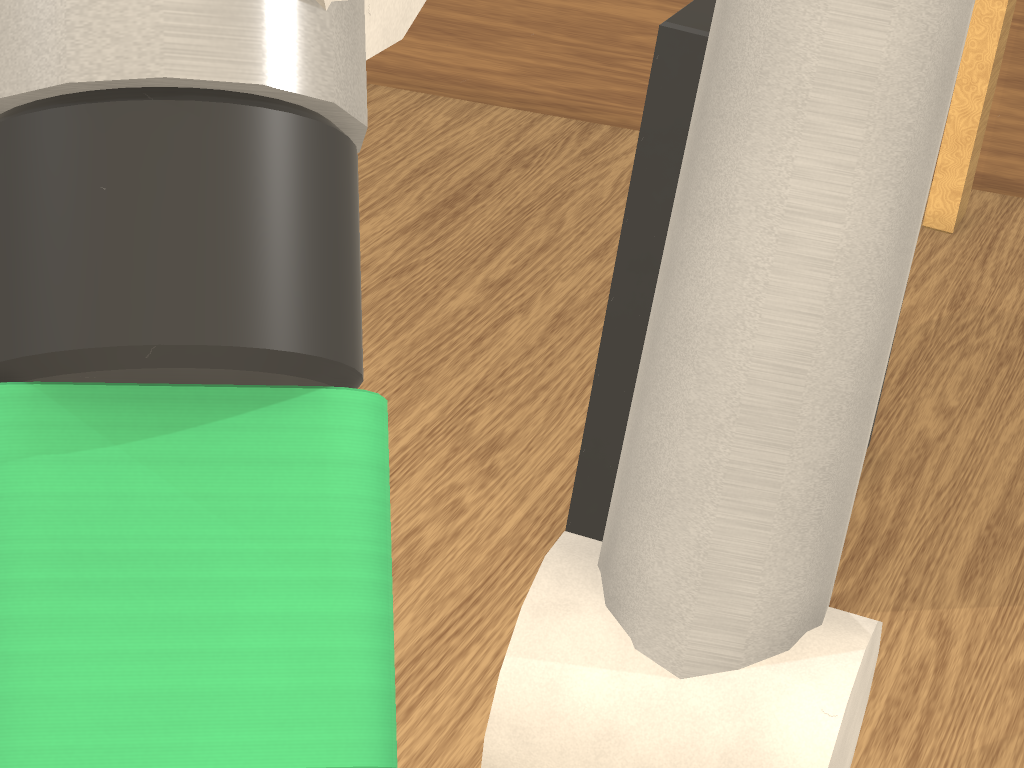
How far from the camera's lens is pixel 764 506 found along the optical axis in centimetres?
71.8

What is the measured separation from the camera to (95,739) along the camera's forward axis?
39.6 cm

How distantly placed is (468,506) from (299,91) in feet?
8.148

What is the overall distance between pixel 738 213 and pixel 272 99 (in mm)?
302

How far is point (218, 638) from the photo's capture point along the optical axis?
0.404m

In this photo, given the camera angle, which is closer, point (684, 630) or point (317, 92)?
point (317, 92)

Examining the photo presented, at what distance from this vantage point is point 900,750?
254.2cm

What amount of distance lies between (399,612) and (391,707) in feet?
7.320

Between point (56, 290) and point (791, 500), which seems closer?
point (56, 290)

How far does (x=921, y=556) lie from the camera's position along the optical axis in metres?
2.956

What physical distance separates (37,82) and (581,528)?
2.403 metres

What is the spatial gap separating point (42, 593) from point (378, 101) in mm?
3840

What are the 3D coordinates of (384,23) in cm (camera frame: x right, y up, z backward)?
(-2.2, 6.2, -44.9)

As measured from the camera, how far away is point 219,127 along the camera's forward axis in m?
0.403

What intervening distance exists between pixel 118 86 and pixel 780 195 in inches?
12.45

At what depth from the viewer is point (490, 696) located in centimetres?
251.2

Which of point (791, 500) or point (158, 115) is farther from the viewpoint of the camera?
point (791, 500)

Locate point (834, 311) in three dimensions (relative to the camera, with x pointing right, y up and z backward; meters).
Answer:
(0.086, 0.019, -0.702)

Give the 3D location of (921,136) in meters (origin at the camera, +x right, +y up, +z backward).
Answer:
(0.108, 0.066, -0.696)

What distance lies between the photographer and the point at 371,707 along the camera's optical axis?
16.17 inches

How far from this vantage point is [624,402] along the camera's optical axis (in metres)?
2.730
